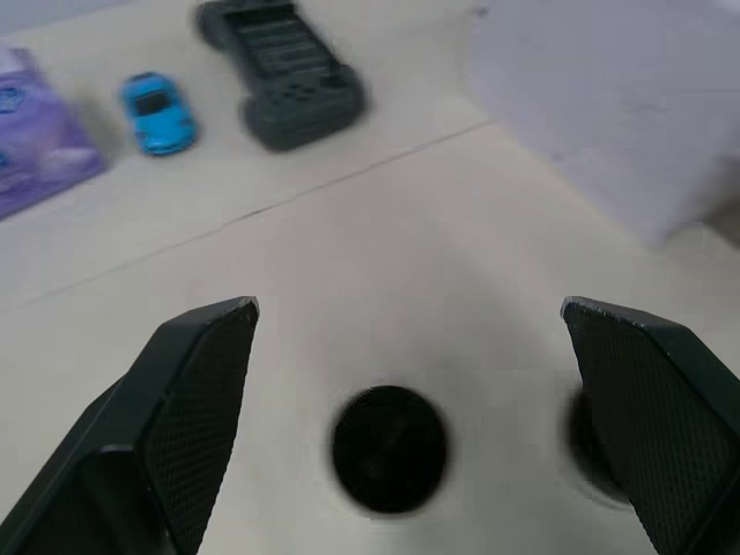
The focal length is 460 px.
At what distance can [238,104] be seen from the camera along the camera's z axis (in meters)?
0.376

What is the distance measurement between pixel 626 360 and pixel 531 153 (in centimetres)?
27.1

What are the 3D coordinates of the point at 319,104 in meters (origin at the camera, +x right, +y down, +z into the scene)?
(-0.036, -0.122, 0.330)

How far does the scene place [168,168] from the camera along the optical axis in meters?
0.332

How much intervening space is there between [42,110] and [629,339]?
14.25 inches

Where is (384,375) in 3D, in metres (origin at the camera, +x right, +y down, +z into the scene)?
(0.007, 0.048, 0.218)

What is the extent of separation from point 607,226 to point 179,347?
268mm

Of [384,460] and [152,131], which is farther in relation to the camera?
[152,131]

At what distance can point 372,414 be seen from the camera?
183 millimetres

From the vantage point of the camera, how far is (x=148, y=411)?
58 mm

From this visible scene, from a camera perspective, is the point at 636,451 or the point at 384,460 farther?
the point at 384,460

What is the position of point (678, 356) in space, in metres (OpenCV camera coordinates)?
(0.046, 0.012, 0.067)

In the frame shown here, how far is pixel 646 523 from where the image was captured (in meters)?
0.071

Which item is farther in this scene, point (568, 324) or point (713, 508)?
point (568, 324)

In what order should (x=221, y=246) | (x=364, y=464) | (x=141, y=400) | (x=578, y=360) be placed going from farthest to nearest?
(x=221, y=246), (x=364, y=464), (x=578, y=360), (x=141, y=400)

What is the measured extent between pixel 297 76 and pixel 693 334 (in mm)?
332

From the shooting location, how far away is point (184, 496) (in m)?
0.064

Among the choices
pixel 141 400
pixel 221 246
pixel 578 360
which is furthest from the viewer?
pixel 221 246

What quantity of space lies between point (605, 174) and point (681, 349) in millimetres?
235

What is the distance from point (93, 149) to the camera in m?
0.325

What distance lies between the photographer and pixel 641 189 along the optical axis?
0.256m

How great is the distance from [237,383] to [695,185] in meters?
0.255

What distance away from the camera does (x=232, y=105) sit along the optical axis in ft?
1.233
